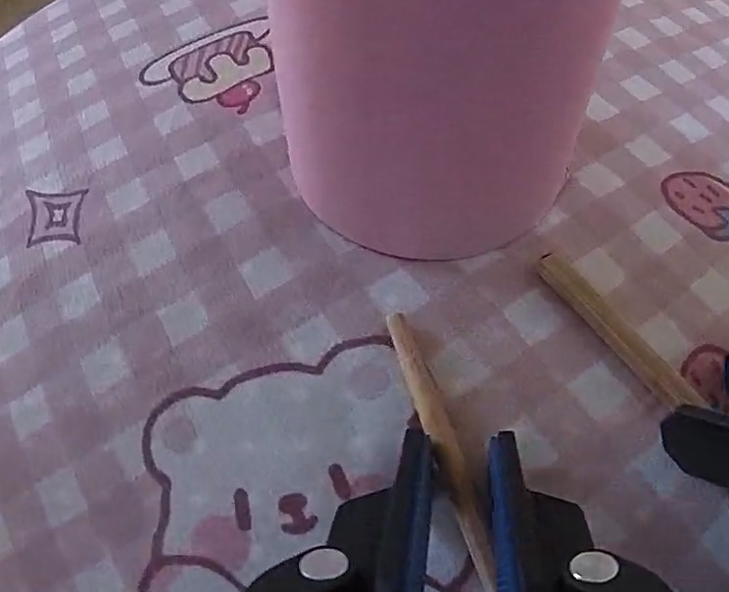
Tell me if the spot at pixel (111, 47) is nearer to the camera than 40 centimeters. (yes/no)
Yes
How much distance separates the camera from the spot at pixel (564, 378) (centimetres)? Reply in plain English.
The spot at pixel (564, 378) appears at a camera distance of 13.4 centimeters.
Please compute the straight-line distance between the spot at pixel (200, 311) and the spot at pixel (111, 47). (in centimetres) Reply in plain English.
The spot at pixel (200, 311) and the spot at pixel (111, 47) sit about 13.7 centimeters from each other.
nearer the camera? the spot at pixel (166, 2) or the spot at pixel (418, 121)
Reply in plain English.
Comparing the spot at pixel (166, 2) with the spot at pixel (418, 121), the nearer to the camera is the spot at pixel (418, 121).
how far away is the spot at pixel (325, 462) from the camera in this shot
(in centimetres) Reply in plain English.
In this image, the depth of the spot at pixel (325, 462) is roughly 12.6 centimeters.
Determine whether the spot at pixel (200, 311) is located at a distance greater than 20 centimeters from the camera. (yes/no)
No
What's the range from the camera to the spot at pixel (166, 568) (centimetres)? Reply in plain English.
The photo places the spot at pixel (166, 568) at a depth of 11.5 centimeters.
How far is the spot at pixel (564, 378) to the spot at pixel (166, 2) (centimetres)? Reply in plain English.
As the crow flies, the spot at pixel (564, 378) to the spot at pixel (166, 2) is 21.9 centimeters.
